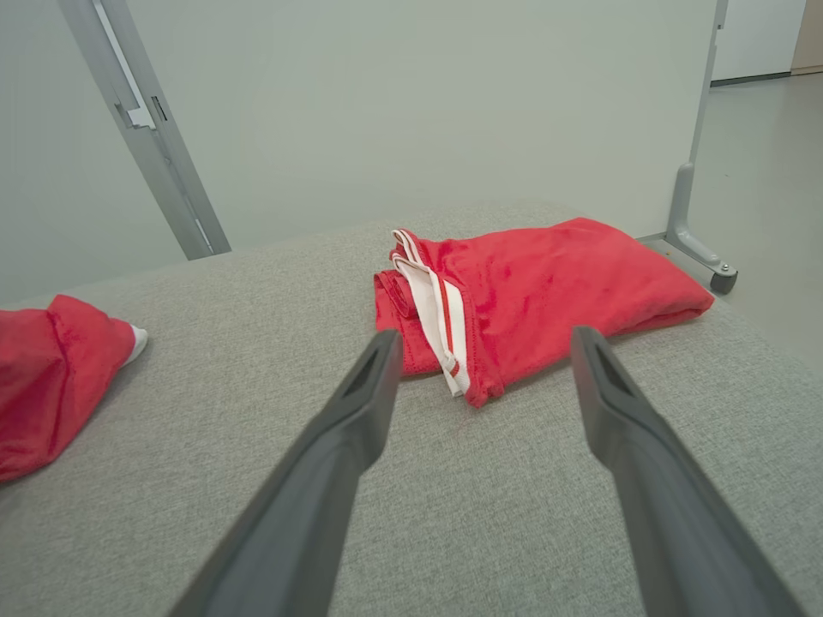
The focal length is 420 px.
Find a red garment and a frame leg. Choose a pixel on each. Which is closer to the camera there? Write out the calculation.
Red garment: at (484, 298), depth ≈ 27.7 cm
Frame leg: at (679, 234), depth ≈ 104.2 cm
Depths: 27.7 < 104.2
Closer to the camera: red garment
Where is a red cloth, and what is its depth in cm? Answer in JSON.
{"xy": [20, 365], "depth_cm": 21.5}
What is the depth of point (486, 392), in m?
0.234
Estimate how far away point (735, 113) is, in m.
2.495
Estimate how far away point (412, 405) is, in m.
0.245
